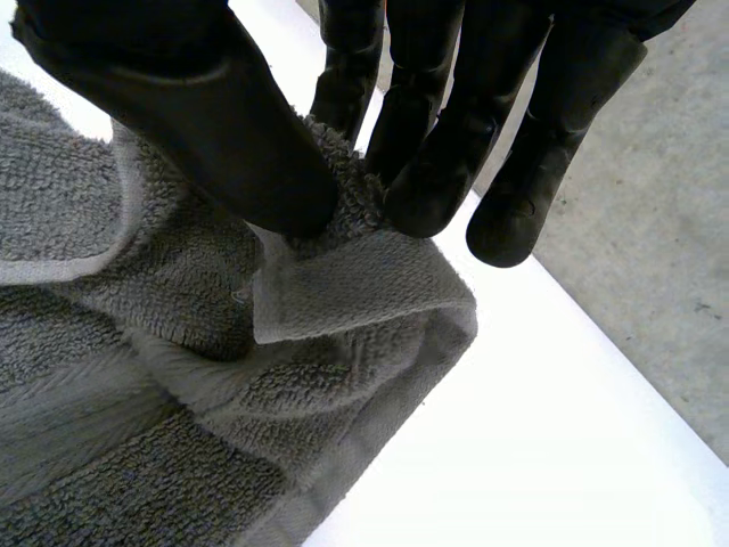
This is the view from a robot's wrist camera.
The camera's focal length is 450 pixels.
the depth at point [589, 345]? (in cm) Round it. 52 centimetres
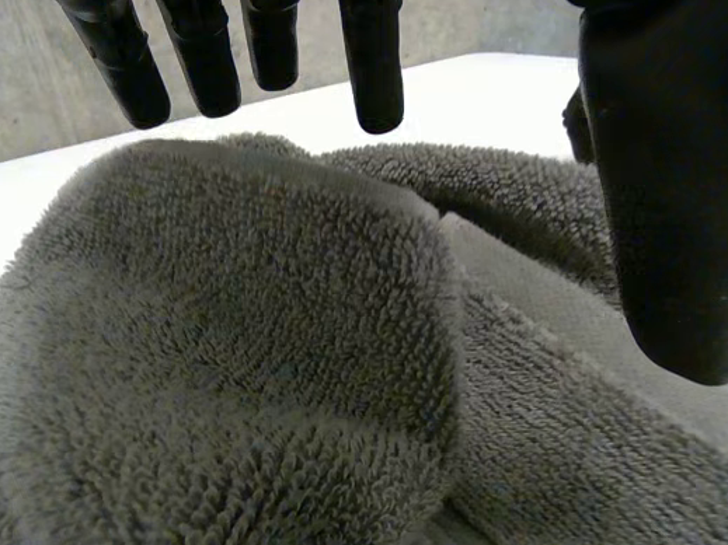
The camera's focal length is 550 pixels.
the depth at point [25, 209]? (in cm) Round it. 45 centimetres
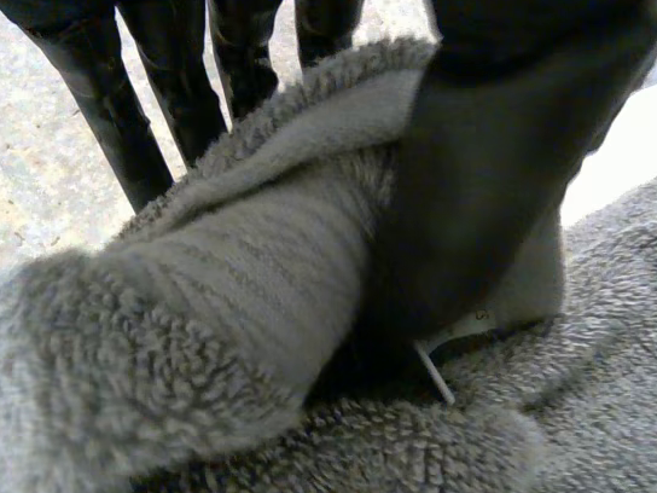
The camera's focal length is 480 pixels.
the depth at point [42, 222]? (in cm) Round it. 47 centimetres
